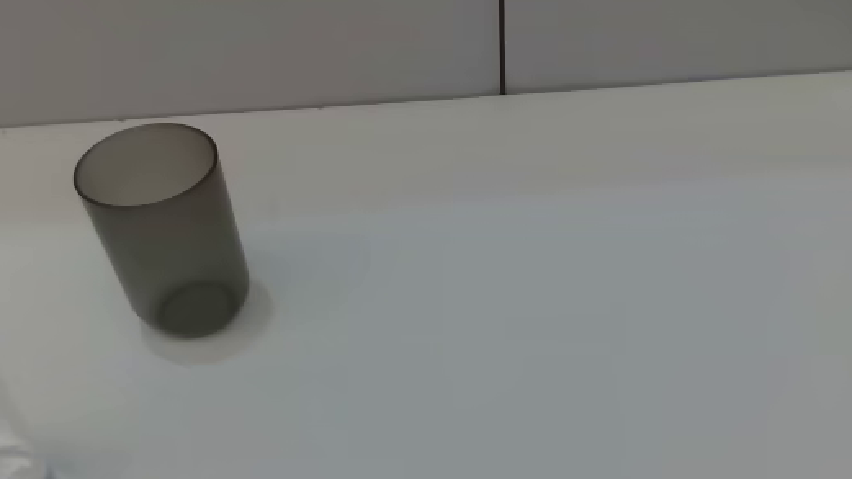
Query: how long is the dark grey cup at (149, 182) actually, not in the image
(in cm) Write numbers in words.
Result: Eleven centimetres.
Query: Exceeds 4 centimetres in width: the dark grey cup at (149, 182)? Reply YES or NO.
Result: YES.
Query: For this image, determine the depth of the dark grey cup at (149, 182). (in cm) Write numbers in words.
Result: Fifty centimetres.
